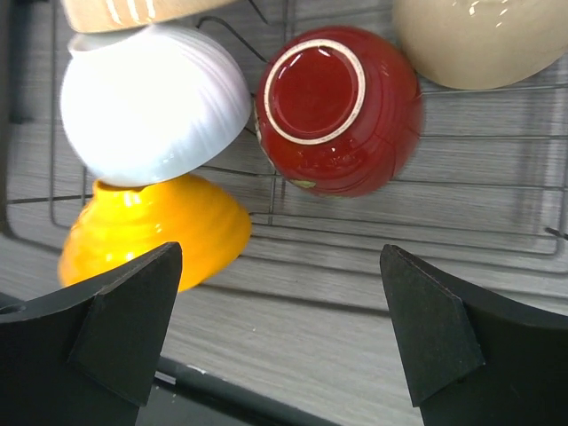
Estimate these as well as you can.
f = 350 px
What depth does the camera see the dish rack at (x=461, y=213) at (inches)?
9.6 inches
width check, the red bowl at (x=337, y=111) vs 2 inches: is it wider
yep
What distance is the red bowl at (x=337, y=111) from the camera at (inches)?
7.4 inches
